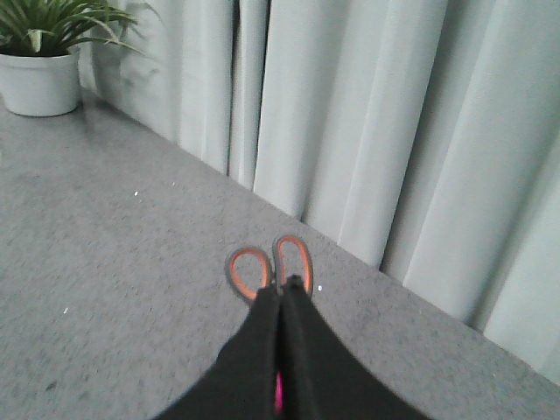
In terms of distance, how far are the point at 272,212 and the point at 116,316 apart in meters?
0.309

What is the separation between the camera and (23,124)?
0.863 metres

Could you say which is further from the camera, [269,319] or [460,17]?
[460,17]

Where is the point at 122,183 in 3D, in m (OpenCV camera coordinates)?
(-0.271, -0.030, 0.724)

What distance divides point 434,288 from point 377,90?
0.881 feet

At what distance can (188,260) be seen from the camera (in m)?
0.578

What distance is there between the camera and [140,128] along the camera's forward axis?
93.4cm

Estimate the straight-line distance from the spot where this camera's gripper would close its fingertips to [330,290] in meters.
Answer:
0.462

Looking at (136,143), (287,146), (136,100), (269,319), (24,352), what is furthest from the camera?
(136,100)

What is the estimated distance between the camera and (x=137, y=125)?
37.05 inches

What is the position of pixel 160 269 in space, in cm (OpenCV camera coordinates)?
(-15.8, 8.9, 55.5)

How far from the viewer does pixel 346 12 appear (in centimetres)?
56.9

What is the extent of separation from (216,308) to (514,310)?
0.352 m

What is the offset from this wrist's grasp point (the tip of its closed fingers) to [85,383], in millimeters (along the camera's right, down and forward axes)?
(-186, 139, 288)

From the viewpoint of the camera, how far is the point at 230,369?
74mm

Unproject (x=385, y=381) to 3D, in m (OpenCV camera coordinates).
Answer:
(0.108, 0.191, 0.456)

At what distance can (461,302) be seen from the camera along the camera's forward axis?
56.1 centimetres

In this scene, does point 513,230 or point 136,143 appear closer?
point 513,230

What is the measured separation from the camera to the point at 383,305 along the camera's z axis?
556 millimetres

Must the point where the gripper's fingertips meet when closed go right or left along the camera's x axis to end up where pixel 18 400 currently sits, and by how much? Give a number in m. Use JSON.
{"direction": "left", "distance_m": 0.235}

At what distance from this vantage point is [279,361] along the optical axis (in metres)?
0.088

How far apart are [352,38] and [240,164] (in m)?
0.297

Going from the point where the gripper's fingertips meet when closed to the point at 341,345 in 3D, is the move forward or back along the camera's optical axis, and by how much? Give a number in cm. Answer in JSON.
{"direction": "back", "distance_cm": 3.5}

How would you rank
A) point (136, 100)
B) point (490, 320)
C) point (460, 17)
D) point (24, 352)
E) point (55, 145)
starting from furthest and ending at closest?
1. point (136, 100)
2. point (55, 145)
3. point (490, 320)
4. point (460, 17)
5. point (24, 352)

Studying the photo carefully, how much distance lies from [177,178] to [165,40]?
26.1 cm

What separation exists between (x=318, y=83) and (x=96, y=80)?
661mm

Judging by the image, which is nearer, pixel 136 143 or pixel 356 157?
pixel 356 157
